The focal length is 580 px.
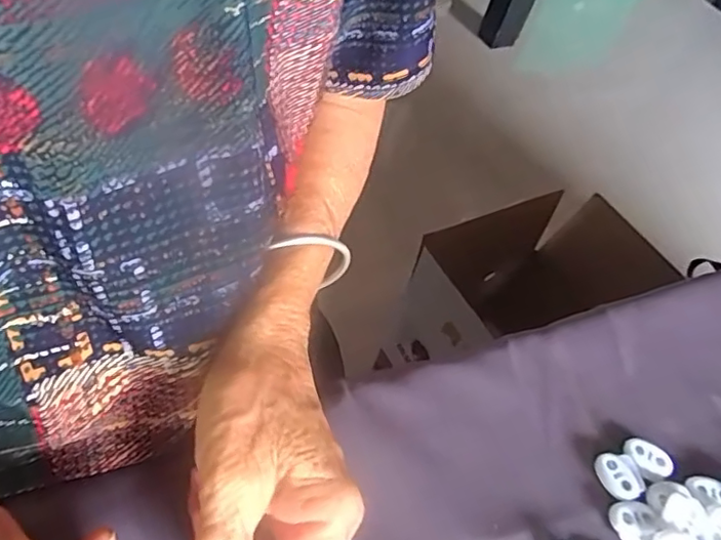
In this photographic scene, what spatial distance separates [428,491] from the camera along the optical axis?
0.289 meters

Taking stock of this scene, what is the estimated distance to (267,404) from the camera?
217 mm

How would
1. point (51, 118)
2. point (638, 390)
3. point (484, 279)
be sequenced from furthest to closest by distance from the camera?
point (484, 279)
point (638, 390)
point (51, 118)

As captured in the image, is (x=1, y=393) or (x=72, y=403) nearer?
(x=1, y=393)

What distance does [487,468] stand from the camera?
0.302 metres

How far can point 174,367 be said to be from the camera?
0.789 ft

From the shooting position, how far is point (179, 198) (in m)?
0.203

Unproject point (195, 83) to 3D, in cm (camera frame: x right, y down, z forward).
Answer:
(-5.6, -6.2, 18.5)

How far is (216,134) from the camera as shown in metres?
0.196

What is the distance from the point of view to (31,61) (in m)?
0.147

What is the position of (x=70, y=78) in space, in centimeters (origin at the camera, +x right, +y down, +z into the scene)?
(-8.3, -5.5, 15.4)

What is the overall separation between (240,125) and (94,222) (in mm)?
60

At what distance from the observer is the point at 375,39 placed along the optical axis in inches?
10.76

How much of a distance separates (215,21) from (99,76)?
4.0 cm

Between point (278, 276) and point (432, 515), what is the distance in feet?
0.442

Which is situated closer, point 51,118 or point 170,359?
point 51,118

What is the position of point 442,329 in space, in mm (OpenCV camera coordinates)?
(88, 67, 685)

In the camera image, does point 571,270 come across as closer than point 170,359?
No

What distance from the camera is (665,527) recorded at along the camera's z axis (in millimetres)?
296

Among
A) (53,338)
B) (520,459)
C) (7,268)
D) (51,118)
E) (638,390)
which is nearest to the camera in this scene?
(51,118)

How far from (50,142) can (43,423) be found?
0.414ft

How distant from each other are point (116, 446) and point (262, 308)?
10.0cm

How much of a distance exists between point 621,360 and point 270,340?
0.733 feet
